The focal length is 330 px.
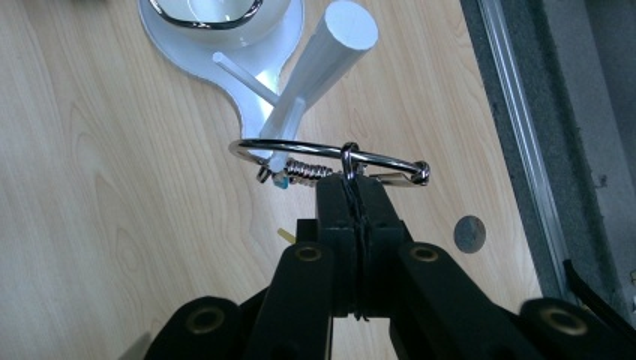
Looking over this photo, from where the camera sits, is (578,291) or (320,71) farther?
(578,291)

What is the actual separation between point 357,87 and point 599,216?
1.384 m

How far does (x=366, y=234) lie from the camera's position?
80 mm

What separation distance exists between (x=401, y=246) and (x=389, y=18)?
393 mm

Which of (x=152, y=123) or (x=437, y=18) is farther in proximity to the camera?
(x=437, y=18)

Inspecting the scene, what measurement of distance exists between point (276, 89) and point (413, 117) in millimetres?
170

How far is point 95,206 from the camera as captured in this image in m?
0.311

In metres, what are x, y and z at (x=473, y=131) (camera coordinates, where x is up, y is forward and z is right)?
(0.063, 0.424, 0.203)

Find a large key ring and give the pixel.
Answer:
(330, 153)

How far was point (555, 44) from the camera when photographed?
1.215m

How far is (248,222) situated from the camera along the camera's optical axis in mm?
349

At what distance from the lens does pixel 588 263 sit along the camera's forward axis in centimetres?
123.8

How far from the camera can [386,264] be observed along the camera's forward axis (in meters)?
0.079

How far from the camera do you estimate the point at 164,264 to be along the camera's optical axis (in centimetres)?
32.5

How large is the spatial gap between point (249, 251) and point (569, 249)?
1351 millimetres

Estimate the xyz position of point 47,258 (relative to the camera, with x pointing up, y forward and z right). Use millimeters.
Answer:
(-73, 300, -251)

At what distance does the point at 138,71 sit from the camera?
325 mm

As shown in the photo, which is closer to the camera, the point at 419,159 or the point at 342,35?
the point at 342,35
